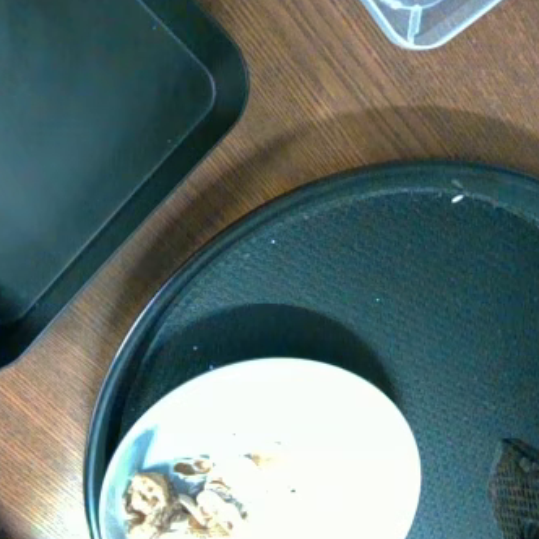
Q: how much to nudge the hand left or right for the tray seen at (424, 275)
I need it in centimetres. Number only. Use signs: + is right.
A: +10.4
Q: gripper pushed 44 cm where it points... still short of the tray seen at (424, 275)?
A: no
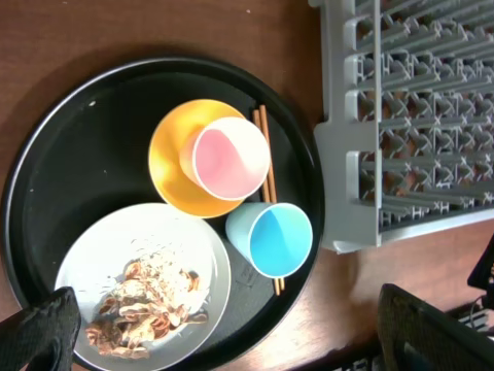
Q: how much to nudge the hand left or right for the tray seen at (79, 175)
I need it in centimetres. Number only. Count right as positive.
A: -15.3
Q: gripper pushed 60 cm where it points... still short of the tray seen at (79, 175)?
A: no
